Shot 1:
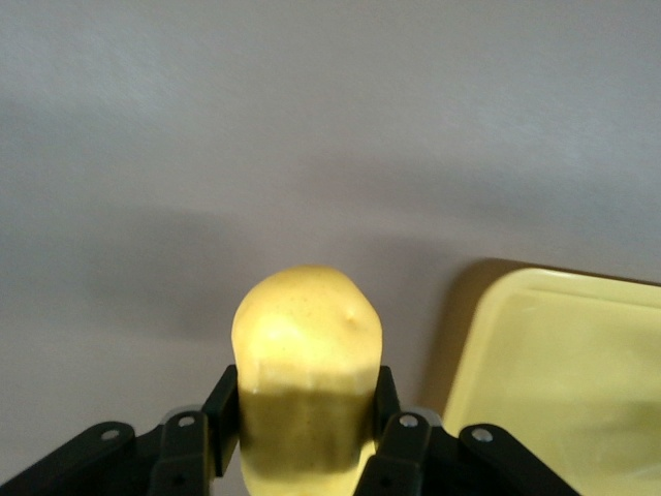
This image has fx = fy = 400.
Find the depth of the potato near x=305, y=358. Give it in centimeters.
It's about 12.9 cm away.
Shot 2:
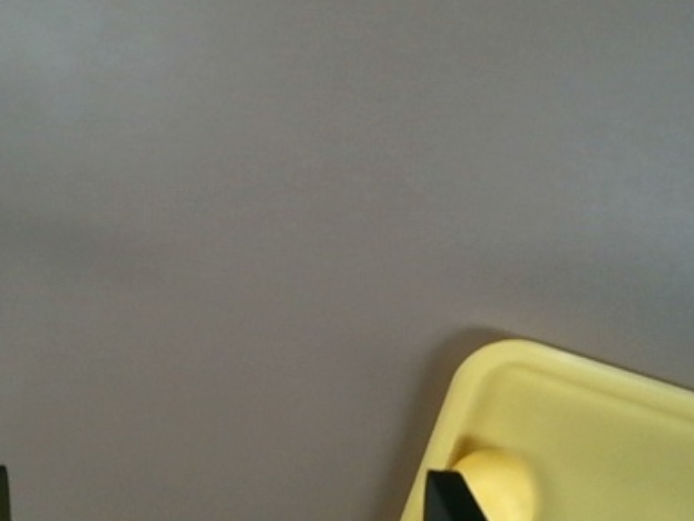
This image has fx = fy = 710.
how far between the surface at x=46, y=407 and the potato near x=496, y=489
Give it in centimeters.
It's about 30.9 cm.
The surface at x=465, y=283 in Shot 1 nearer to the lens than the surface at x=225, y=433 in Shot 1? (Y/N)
N
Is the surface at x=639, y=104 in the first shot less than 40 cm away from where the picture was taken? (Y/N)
Y
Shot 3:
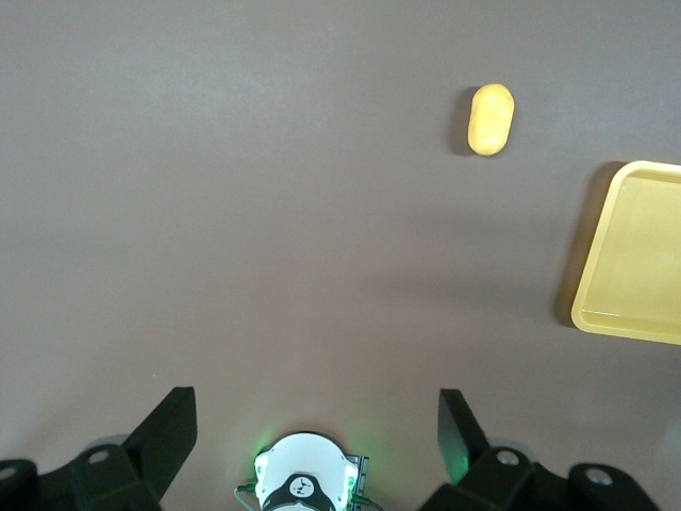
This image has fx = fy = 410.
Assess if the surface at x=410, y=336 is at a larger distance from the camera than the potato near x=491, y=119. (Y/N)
Y
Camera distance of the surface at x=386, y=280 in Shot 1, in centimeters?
Around 29.1 cm.
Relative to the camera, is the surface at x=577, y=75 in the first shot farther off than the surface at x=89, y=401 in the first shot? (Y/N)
N
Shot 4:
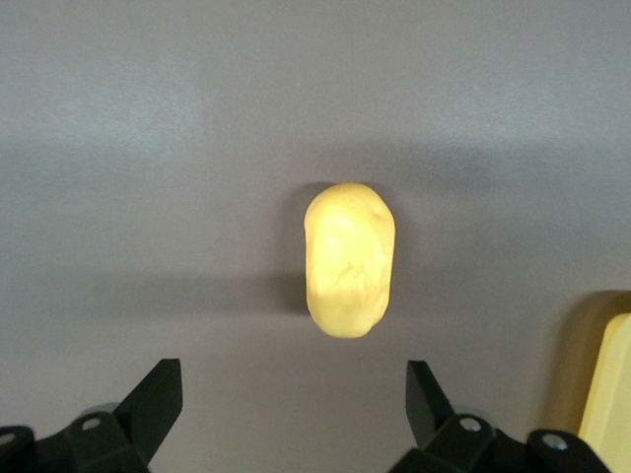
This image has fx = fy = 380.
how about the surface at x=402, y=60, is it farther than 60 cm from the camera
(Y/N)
N
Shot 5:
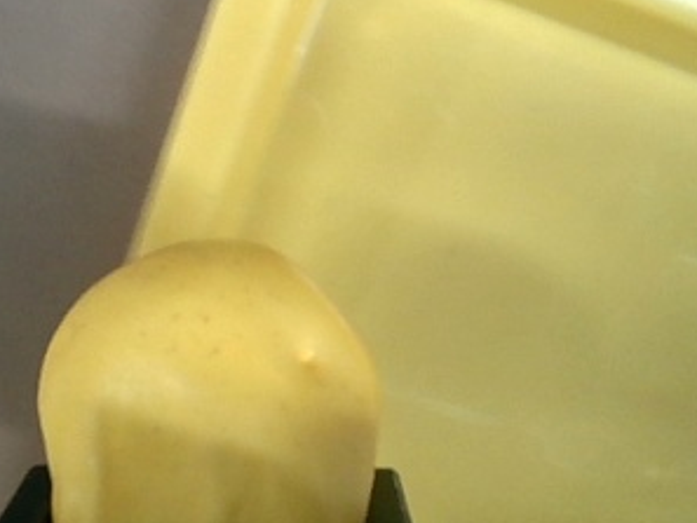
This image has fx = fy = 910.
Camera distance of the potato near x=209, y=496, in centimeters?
I'd say 13.0 cm.
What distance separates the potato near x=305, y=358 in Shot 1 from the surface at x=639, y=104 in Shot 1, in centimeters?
roughly 28.6 cm
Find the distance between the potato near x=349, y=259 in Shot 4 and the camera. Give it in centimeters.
The depth is 20.6 cm.
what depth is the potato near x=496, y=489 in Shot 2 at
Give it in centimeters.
It's about 46.1 cm away.
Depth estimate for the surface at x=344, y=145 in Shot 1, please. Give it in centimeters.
Around 26.3 cm.
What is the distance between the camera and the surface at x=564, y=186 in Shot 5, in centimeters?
22.7 cm or so.
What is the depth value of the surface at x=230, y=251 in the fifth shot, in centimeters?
The camera is 14.6 cm from the surface at x=230, y=251 in the fifth shot.
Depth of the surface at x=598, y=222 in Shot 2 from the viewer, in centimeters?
Its depth is about 44.6 cm.
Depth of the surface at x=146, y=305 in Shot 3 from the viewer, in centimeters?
The camera is 67.6 cm from the surface at x=146, y=305 in Shot 3.
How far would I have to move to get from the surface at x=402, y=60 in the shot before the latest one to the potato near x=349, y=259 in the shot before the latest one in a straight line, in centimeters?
My estimate is 12.8 cm.
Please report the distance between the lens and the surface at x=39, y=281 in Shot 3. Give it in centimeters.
It's 67.4 cm away.
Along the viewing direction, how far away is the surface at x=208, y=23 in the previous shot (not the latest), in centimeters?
The camera is 22.3 cm from the surface at x=208, y=23 in the previous shot (not the latest).
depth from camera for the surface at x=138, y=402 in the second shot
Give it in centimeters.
47.4 cm from the camera.
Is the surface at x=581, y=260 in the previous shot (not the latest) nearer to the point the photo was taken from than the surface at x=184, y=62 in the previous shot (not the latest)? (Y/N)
N
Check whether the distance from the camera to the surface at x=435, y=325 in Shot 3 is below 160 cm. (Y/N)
Y
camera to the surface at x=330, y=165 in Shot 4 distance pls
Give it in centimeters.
Roughly 24.5 cm from the viewpoint.
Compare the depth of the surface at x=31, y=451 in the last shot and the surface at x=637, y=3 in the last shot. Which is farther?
The farther one is the surface at x=31, y=451 in the last shot.
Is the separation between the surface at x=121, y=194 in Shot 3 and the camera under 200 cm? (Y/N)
Y
